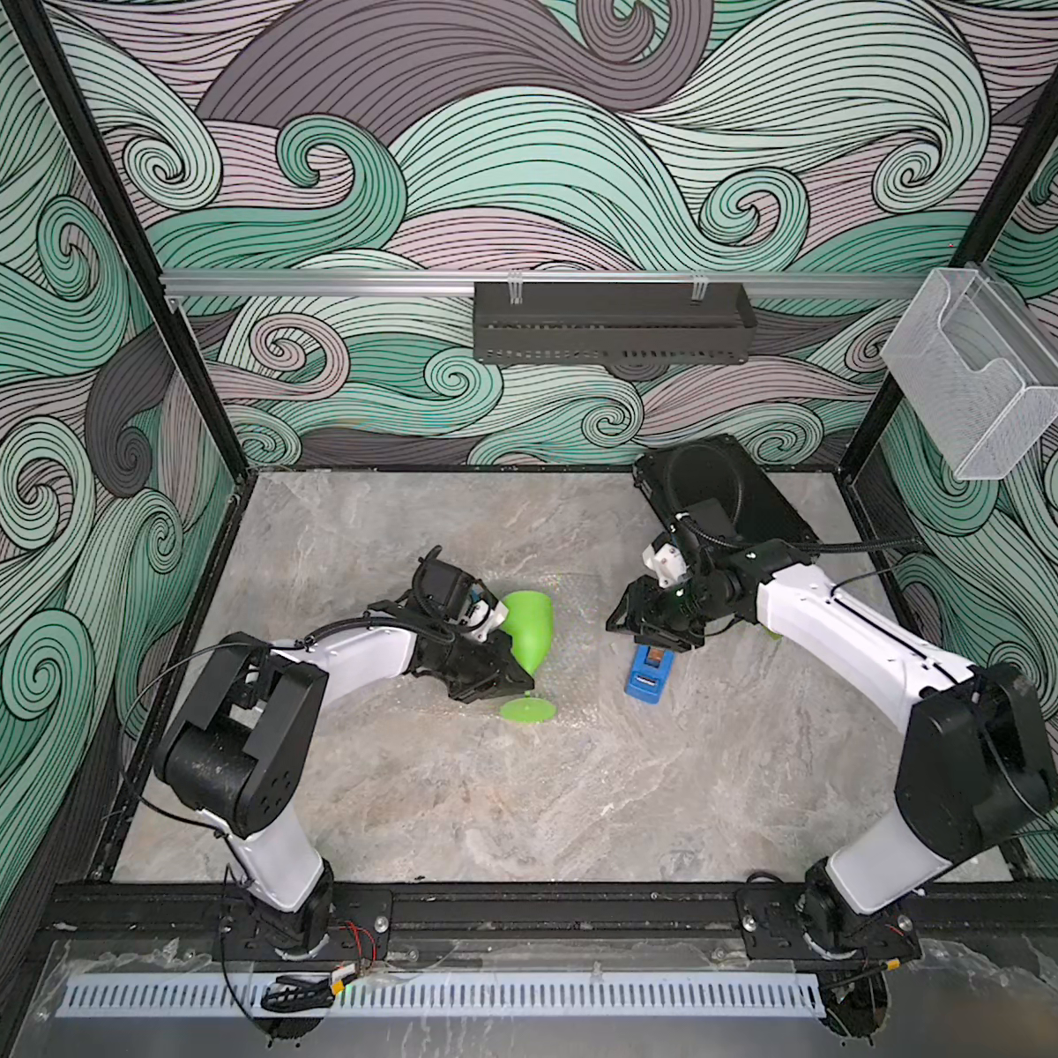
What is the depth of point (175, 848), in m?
0.808
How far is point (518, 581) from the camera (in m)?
1.079
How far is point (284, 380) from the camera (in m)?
1.134
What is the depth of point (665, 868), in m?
0.794
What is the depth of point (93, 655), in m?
0.856
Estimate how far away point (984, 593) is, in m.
0.935
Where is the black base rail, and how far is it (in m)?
(87, 912), 0.764 m
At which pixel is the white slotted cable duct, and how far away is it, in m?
(705, 994), 0.710 m
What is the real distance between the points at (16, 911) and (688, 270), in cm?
118.7
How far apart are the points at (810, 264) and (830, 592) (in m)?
0.618
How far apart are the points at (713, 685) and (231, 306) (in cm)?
95.3
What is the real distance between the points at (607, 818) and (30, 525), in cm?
78.7
